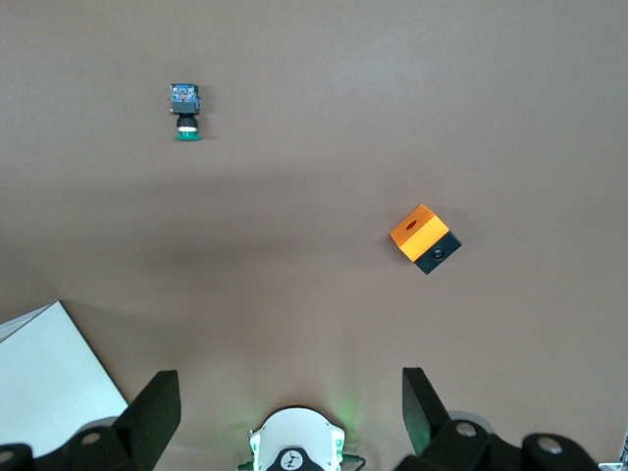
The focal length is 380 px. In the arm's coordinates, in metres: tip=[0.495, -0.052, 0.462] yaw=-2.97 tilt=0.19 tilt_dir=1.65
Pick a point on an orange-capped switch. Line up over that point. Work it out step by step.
Orange-capped switch: at (422, 235)
Going straight down, the gripper lands at: (311, 187)
Offset right in the picture ≈ 0.165 m
Offset up in the picture ≈ -0.061 m
Picture right, in the arm's axes = (cos(yaw), sin(yaw)) = (cos(-2.97), sin(-2.97)) = (-0.985, -0.171)
Picture up, in the arm's axes = (-sin(yaw), cos(yaw)) = (0.171, -0.985)
Move = offset right × picture right + offset up × picture up = 0.165 × (-0.985, -0.171) + (-0.061) × (0.171, -0.985) = (-0.173, 0.032) m
Target = tip + move = (0.495, -0.052) + (-0.173, 0.032) = (0.322, -0.020) m
Length of the move = √((-0.173)² + 0.032²) = 0.176 m
Lined up before moving (within 0.02 m)? 0.176 ≥ 0.02, so no
